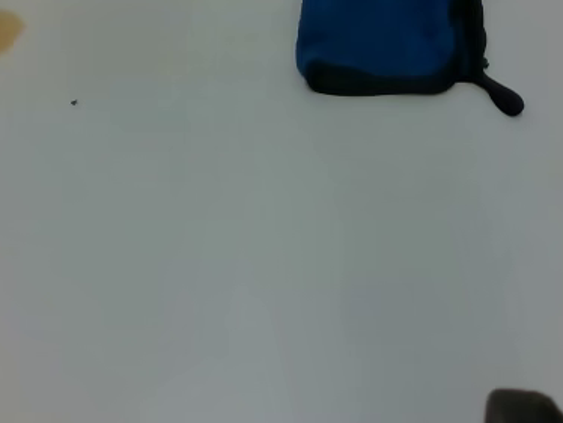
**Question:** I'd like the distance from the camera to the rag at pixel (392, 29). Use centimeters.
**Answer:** 62.2 centimeters

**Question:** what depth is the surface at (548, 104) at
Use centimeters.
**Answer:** 60.1 centimeters

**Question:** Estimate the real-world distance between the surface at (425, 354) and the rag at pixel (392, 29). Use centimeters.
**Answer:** 23.3 centimeters

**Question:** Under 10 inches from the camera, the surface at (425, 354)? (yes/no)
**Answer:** No

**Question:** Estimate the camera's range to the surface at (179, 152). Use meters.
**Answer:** 0.577 meters

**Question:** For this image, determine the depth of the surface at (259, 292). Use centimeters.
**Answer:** 52.5 centimeters

